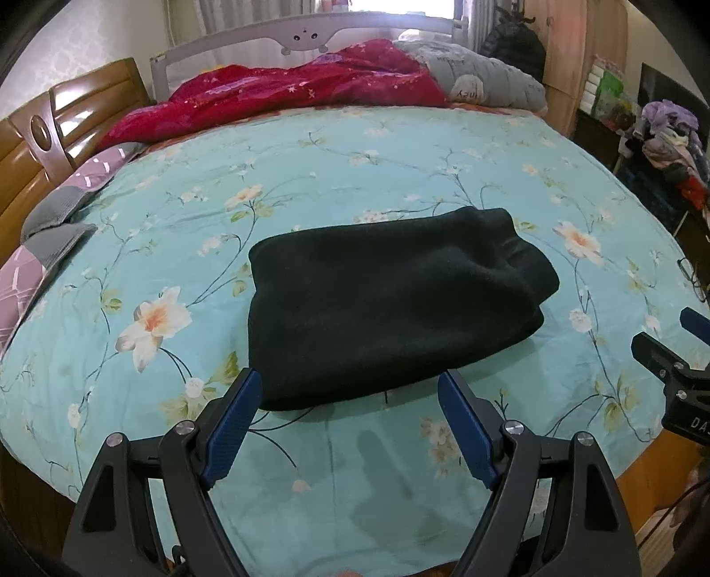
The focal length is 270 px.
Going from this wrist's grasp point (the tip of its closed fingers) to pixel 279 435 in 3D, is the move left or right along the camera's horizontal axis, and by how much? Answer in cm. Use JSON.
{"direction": "left", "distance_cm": 5.2}

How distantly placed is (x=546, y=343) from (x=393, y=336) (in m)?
0.166

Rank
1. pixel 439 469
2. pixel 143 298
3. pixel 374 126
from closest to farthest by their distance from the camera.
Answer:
pixel 439 469
pixel 143 298
pixel 374 126

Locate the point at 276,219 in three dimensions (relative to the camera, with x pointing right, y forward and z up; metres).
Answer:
(-0.102, 0.354, 0.106)

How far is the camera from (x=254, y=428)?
179 millimetres

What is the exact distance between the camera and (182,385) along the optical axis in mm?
199

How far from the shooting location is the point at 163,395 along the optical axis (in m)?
0.192

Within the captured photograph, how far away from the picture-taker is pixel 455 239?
219 millimetres

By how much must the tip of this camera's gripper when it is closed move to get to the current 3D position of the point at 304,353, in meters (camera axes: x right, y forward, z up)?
(-0.028, 0.034, 0.001)

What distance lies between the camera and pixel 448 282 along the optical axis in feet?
0.616

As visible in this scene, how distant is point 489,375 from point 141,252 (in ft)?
1.588

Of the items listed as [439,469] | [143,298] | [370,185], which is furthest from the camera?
[370,185]

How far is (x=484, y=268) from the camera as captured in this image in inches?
7.36

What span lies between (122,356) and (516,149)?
867 mm

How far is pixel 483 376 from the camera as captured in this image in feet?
0.655

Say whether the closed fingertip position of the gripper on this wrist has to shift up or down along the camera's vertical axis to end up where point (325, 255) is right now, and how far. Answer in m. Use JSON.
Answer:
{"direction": "up", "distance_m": 0.068}

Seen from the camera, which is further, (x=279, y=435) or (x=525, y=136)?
(x=525, y=136)

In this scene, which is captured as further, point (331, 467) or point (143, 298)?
point (143, 298)

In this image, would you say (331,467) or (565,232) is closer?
(331,467)

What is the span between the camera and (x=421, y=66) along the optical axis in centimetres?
75.1

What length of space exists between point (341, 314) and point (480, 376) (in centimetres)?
12.5

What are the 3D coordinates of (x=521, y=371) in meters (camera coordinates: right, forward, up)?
(0.148, 0.199, -0.064)

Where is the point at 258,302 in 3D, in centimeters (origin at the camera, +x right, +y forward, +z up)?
(-6.9, 19.6, -0.4)

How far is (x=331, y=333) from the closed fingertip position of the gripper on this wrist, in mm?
46

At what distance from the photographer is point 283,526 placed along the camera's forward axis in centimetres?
14.0

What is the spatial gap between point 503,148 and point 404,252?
1.855 feet

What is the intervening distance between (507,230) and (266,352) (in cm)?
21.8
